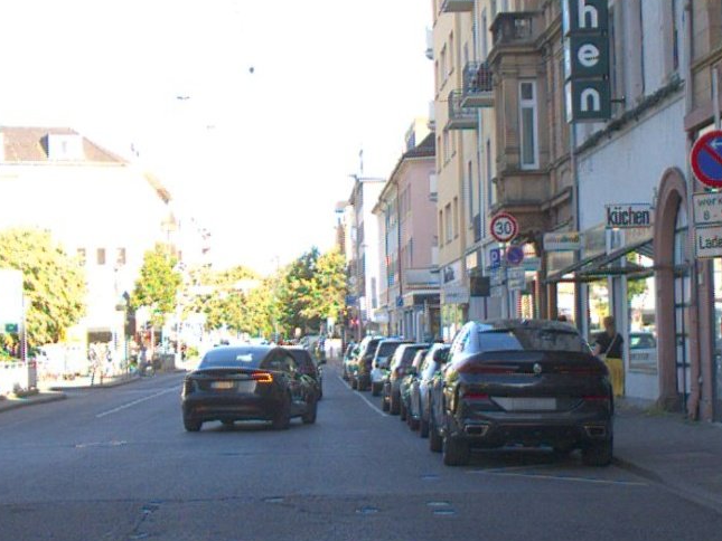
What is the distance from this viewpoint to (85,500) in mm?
17496

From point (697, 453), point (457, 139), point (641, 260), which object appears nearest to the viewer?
point (697, 453)

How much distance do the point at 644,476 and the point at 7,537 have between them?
26.4 ft

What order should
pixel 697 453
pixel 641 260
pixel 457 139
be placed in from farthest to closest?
pixel 457 139
pixel 641 260
pixel 697 453

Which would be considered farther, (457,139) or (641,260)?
(457,139)

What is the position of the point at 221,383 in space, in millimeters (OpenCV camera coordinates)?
(-2383, 1842, 30702)

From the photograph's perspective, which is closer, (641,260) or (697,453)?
(697,453)

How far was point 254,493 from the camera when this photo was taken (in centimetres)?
1797

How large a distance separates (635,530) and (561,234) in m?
26.2

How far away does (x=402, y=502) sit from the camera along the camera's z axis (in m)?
16.9

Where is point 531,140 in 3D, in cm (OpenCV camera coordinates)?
(443, -322, 4732)

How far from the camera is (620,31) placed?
3513 cm

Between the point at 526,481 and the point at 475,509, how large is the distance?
128 inches

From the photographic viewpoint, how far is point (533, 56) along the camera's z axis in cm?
4544

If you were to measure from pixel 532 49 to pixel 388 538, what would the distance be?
3260 centimetres

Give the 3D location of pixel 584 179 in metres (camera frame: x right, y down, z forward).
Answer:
(4.92, -1.92, 40.02)

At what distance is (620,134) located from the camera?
3542 centimetres

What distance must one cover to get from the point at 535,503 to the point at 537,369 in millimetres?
4347

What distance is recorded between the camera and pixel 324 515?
1552 cm

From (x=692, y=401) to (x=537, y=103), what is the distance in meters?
17.9

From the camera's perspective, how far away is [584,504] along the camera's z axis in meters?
16.2

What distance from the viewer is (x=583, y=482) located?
63.1ft
